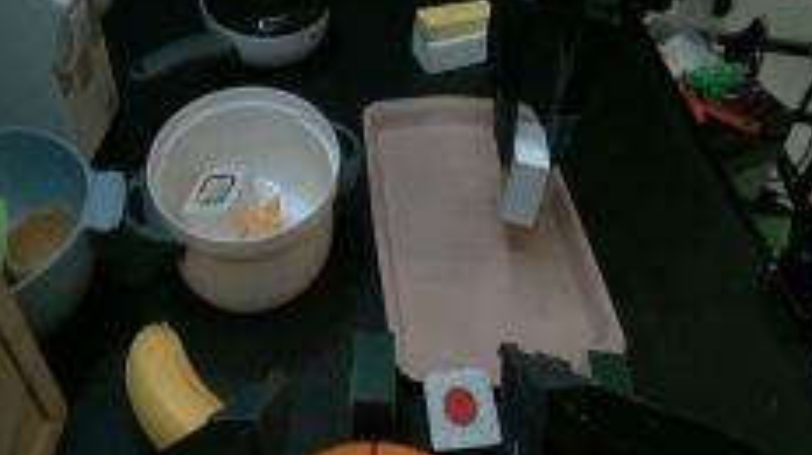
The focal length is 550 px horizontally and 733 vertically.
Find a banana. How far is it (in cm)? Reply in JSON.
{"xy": [169, 400], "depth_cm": 29.8}
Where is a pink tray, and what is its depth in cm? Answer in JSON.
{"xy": [460, 281], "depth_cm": 40.5}
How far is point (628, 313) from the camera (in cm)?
39.8
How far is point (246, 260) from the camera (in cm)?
34.0
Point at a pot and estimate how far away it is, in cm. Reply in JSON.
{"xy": [285, 141], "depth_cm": 40.7}
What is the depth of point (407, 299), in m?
0.392
